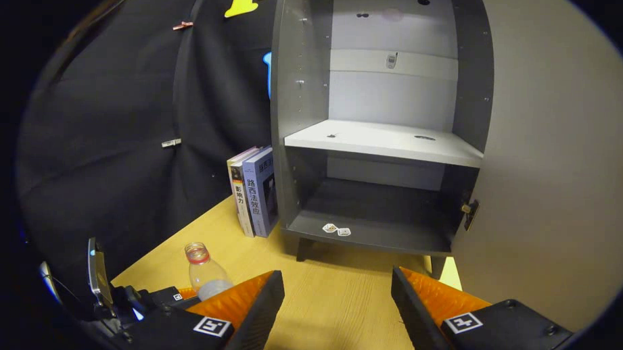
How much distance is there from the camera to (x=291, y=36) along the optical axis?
30.6 centimetres

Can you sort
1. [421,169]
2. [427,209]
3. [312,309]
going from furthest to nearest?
[421,169], [427,209], [312,309]

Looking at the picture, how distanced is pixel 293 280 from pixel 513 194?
0.459 meters

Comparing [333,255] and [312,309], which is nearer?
[312,309]

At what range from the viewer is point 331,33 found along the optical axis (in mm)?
468

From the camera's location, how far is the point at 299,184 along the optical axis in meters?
0.467

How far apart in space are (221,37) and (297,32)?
745 mm

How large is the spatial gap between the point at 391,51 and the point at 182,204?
115.0 cm

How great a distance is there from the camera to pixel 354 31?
45.0 cm

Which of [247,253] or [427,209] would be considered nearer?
[427,209]

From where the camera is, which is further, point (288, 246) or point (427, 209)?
point (288, 246)

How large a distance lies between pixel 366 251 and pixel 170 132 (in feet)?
3.418

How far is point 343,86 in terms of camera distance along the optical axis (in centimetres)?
51.5

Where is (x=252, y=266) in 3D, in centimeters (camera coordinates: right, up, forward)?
(-15.4, -26.0, 49.3)

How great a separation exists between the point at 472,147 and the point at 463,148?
0.040 m

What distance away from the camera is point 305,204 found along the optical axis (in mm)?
509

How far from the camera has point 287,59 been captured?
317 mm

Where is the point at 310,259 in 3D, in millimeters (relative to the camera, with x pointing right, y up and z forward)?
(-6, -238, 502)

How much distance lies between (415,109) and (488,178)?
31.1 cm

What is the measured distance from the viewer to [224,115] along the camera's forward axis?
886 millimetres

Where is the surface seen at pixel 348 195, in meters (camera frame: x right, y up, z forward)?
(0.091, -0.059, 0.536)

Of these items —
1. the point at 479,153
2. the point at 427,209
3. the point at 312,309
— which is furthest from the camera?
the point at 427,209

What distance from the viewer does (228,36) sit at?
2.479 feet
